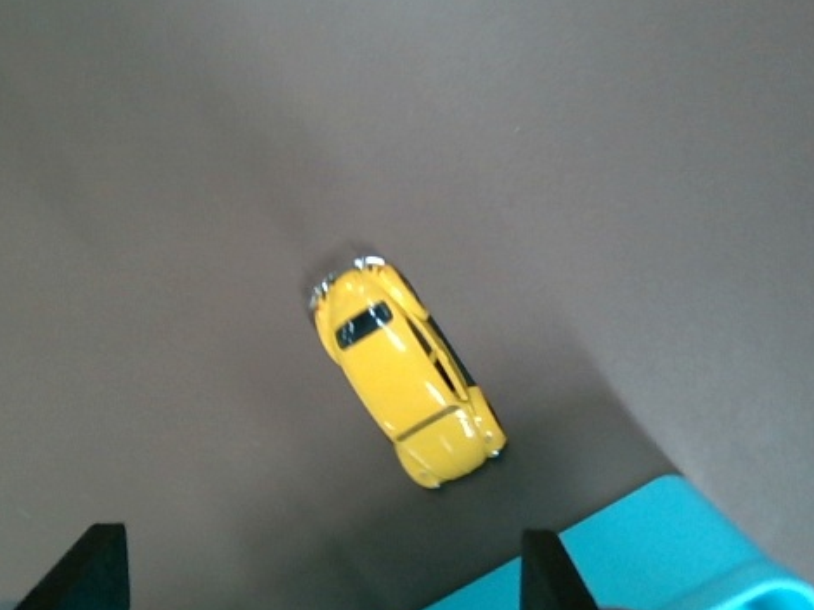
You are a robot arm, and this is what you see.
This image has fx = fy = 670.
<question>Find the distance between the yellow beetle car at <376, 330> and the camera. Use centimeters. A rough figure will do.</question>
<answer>28 cm</answer>
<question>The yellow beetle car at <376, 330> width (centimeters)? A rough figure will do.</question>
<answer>4 cm</answer>
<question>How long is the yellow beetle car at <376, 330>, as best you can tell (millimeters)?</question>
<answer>107 mm</answer>
